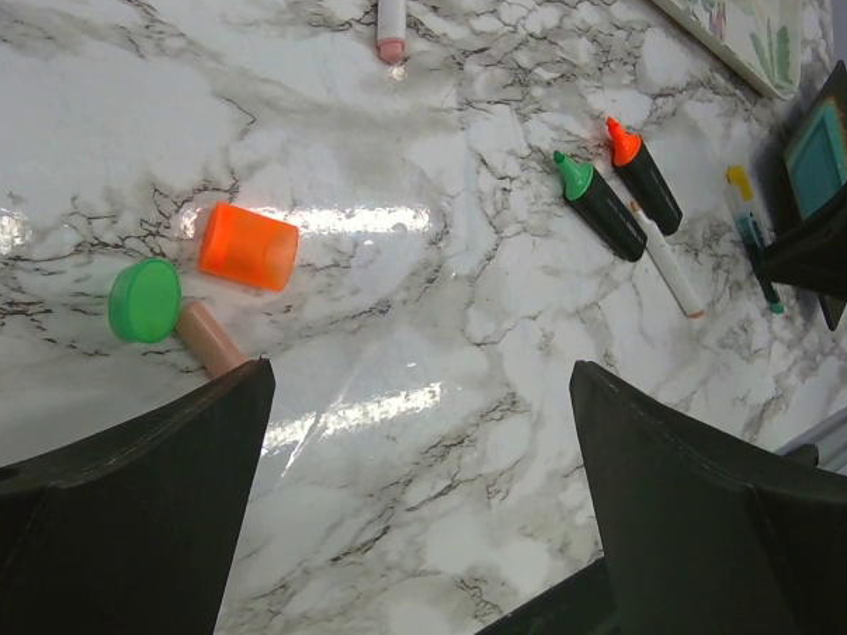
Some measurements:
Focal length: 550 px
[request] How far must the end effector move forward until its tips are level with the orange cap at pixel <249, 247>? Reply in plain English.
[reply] Roughly 0.062 meters ahead of the tips.
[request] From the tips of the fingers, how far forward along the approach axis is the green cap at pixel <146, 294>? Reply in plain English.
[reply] 0.026 meters in the pointing direction.
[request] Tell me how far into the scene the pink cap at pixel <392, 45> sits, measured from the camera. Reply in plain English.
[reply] 0.245 meters, roughly.
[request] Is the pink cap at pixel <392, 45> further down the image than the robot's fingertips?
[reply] No.
